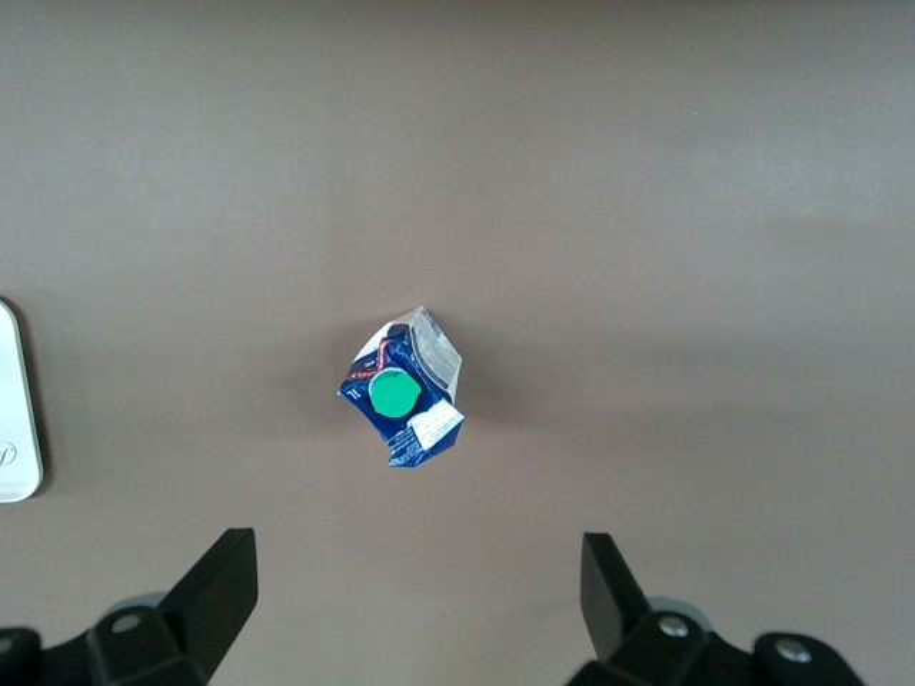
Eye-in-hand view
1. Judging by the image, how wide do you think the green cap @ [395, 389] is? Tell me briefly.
Roughly 1.3 in.
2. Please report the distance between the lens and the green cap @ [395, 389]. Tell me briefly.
14.8 in from the camera.
